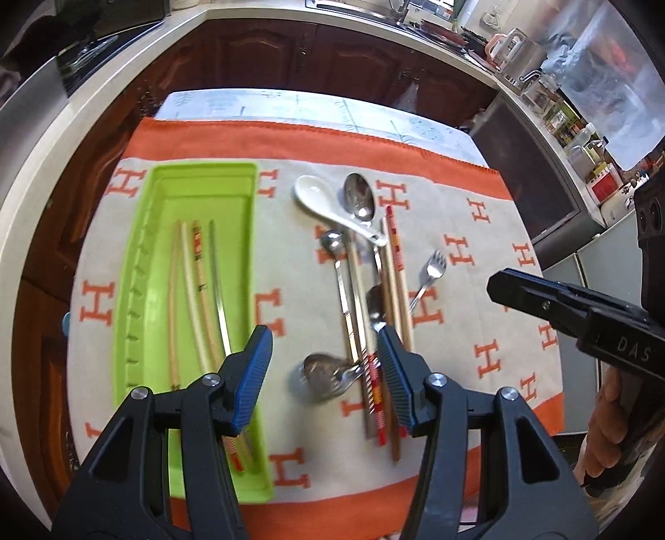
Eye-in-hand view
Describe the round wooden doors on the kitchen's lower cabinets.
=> The lower cabinet doors aren't round; they are dark brown with raised, roughly rectangular panels.
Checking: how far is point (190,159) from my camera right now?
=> Approximately 10.5 in.
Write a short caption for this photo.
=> Gripper facing utensils on a kitchen table
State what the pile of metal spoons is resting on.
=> The metal spoons are resting on a cloth patterned with the letter H.
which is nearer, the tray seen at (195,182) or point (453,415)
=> Pretty sure it's point (453,415).
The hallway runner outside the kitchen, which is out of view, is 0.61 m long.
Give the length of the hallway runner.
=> 0.61 m
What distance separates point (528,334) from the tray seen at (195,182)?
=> Best guess: 18.6 in.
